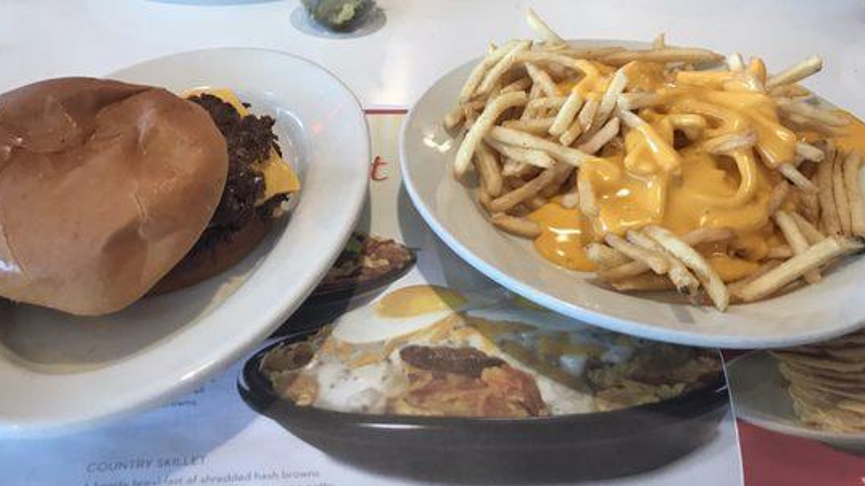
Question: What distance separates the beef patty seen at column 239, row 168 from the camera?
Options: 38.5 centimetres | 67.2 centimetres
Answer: 38.5 centimetres

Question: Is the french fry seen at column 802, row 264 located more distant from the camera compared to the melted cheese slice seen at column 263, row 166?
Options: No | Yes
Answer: No

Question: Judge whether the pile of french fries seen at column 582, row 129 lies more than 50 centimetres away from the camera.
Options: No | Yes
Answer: No

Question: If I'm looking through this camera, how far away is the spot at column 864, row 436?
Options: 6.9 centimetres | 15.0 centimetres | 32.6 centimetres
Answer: 32.6 centimetres

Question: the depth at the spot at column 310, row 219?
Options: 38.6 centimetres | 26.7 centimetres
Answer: 38.6 centimetres

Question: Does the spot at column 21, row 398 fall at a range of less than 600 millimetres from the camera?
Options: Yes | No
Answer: Yes

